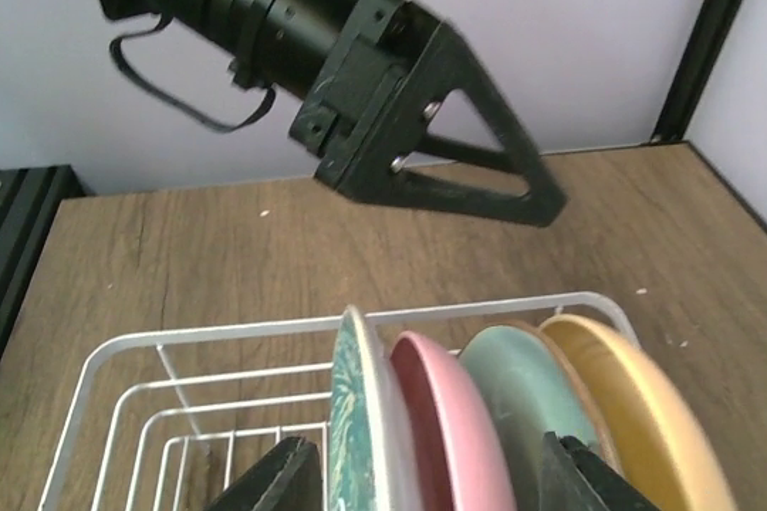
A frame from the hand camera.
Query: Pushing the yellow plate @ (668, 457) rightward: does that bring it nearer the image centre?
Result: No.
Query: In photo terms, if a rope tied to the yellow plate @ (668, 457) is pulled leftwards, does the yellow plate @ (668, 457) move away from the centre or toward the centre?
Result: Toward the centre.
